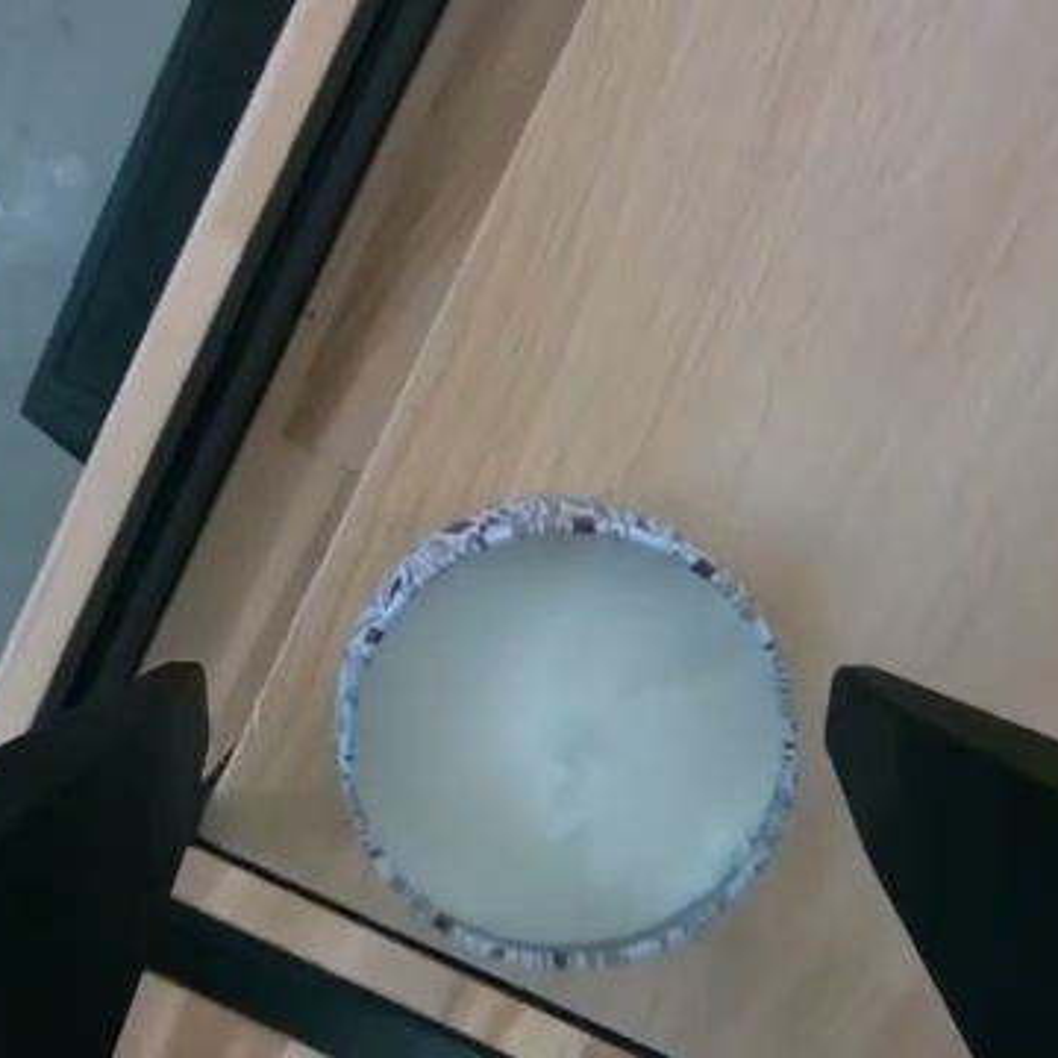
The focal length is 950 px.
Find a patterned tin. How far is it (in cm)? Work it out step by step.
Pixel: (562, 730)
Edges: (565, 501), (565, 968)
Size in the image = 968 - 501 = 467 px
Real size ≈ 6.2 cm
Depth = focal length * real size / size in the image = 950 * 6.2 / 467 = 12.6 cm
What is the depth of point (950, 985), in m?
0.086
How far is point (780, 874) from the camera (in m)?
0.193
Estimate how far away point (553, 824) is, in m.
0.132
